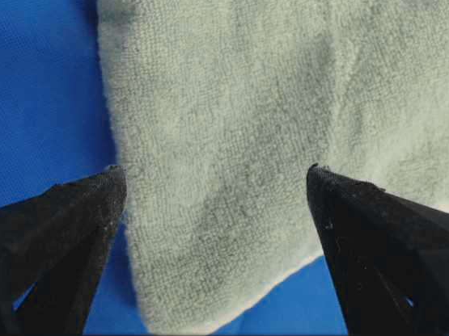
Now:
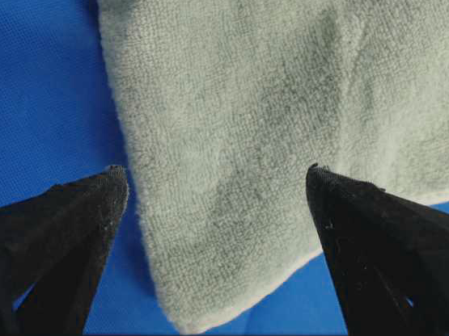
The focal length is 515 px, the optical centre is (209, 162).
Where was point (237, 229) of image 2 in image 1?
[221, 245]
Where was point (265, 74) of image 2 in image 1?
[259, 93]
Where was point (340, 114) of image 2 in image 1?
[330, 136]
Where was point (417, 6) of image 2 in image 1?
[410, 34]
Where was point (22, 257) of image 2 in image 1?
on the gripper
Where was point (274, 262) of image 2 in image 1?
[256, 279]
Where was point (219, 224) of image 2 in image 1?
[204, 238]
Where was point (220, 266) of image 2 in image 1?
[202, 280]
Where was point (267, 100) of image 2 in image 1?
[258, 118]
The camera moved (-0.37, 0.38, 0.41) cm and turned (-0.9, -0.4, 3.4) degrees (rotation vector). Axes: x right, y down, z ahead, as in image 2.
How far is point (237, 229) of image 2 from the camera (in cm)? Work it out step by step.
Match in image 1: (221, 245)
Lens distortion: small
With the camera's turn undone = (221, 245) rotated by (0.9, 0.4, -3.4) degrees = (229, 236)
Disparity in x = 229 − 237 = -8 px, too small to triangulate
Depth ≈ 25.9 cm
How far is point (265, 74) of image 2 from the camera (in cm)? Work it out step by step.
Match in image 1: (259, 93)
Lens distortion: small
With the camera's turn undone = (259, 93) rotated by (0.9, 0.4, -3.4) degrees = (258, 82)
Disparity in y = 82 − 74 = 8 px, too small to triangulate
Depth ≈ 26.4 cm
